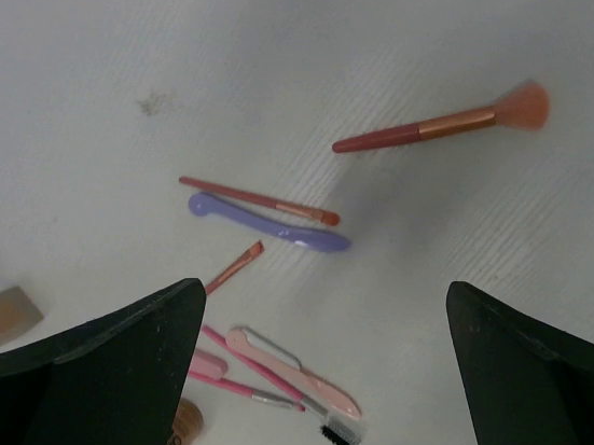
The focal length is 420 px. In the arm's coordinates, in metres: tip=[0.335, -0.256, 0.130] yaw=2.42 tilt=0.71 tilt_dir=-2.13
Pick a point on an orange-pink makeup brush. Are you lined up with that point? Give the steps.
Orange-pink makeup brush: pixel (523, 108)
Spot straight below the gripper: (358, 237)
Error right in the picture: about 0.089 m
Error up in the picture: about 0.074 m
Picture right, in the arm's axes = (cos(yaw), sin(yaw)) = (cos(2.42), sin(2.42)) = (-0.751, 0.661)
Picture up, in the arm's axes = (-sin(yaw), cos(yaw)) = (-0.661, -0.751)
Move = error right * picture right + error up * picture up = 0.089 * (-0.751, 0.661) + 0.074 * (-0.661, -0.751) = (-0.116, 0.003) m
Goal = tip + move = (0.335, -0.256) + (-0.116, 0.003) = (0.219, -0.253) m
Length of the move = sqrt((-0.116)^2 + 0.003^2) = 0.116 m
Lined up (within 0.02 m)? 0.116 >= 0.02, so no
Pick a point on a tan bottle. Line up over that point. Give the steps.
Tan bottle: pixel (188, 423)
Spot straight below the gripper: (358, 237)
Error right in the picture: about -0.118 m
Error up in the picture: about -0.135 m
Picture right, in the arm's axes = (cos(yaw), sin(yaw)) = (cos(2.42), sin(2.42)) = (-0.751, 0.661)
Picture up, in the arm's axes = (-sin(yaw), cos(yaw)) = (-0.661, -0.751)
Move = error right * picture right + error up * picture up = -0.118 * (-0.751, 0.661) + (-0.135) * (-0.661, -0.751) = (0.178, 0.023) m
Goal = tip + move = (0.335, -0.256) + (0.178, 0.023) = (0.513, -0.233) m
Length of the move = sqrt(0.178^2 + 0.023^2) = 0.179 m
Lined up before the move (within 0.02 m)? 0.179 >= 0.02, so no
